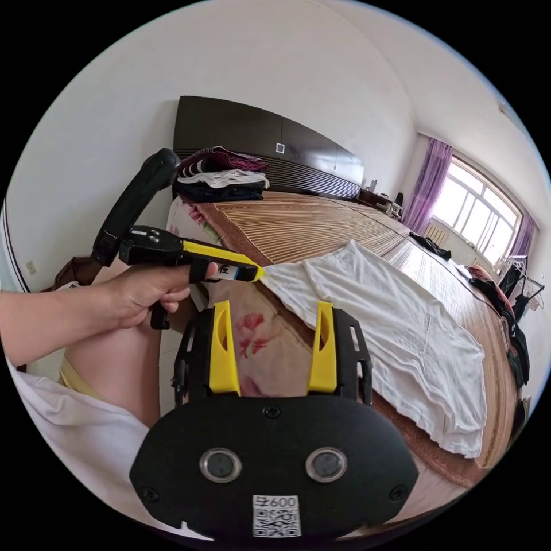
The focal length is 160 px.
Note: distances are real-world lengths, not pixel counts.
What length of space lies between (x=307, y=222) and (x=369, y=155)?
2.459 meters

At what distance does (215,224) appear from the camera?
0.452 metres

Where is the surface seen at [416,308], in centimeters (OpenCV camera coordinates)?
(37.5, 6.7, 31.7)

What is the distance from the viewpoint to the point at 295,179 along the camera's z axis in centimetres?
124.2

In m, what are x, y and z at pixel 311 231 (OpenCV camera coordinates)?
(0.138, -0.181, 0.537)

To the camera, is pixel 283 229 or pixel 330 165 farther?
pixel 330 165

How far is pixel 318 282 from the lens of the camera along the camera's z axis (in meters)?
0.302

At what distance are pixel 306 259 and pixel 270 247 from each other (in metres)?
0.093

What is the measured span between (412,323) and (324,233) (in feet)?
1.309

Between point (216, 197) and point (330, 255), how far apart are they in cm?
52.5

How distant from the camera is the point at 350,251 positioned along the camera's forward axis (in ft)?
1.519

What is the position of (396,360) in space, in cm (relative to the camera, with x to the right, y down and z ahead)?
(20.7, 12.9, 20.3)

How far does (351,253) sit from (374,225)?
0.683 meters

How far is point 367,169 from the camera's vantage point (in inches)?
73.12

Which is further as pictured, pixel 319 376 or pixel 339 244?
pixel 339 244

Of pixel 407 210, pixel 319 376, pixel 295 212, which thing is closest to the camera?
pixel 319 376

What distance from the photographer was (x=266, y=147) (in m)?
0.912

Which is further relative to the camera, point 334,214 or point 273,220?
point 334,214

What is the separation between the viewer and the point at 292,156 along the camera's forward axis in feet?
3.553

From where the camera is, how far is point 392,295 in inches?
13.32

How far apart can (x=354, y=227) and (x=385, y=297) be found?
1.745ft

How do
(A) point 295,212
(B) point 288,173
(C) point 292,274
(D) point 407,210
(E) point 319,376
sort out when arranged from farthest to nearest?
(D) point 407,210, (B) point 288,173, (A) point 295,212, (C) point 292,274, (E) point 319,376

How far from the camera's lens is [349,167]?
5.208 ft
